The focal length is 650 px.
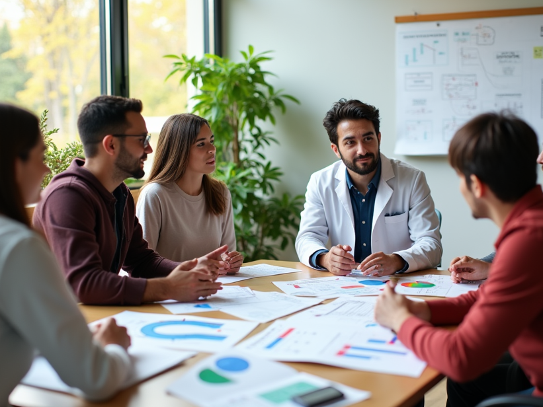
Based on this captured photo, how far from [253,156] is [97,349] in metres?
3.72

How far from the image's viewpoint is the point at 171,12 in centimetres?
468

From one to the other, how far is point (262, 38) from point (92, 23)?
1.36 meters

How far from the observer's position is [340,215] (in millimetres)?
2980

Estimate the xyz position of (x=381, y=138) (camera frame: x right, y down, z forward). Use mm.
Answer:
(786, -463, 4610)

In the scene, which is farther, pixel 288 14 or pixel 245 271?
pixel 288 14

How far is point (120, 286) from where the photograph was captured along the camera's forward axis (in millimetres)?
1955

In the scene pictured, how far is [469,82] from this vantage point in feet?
14.2

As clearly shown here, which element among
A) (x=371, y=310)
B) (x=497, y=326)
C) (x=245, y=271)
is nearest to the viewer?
(x=497, y=326)

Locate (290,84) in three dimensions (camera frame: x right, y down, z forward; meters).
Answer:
(0.14, -0.88, 4.83)

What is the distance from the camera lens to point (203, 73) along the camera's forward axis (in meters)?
4.54

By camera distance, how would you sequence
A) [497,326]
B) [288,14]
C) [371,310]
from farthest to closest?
[288,14], [371,310], [497,326]

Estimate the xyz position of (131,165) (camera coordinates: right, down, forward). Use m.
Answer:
(-0.47, -0.13, 2.21)

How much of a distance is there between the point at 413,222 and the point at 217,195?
0.87 metres

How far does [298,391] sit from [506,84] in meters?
3.52

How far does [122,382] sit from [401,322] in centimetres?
66

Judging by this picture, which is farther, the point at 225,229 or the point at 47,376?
the point at 225,229

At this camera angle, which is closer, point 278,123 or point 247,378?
point 247,378

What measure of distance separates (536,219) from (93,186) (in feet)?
4.48

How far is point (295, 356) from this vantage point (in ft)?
4.85

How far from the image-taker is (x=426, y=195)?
9.39 ft

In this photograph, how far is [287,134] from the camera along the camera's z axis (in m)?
4.87

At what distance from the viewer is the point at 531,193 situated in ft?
4.68
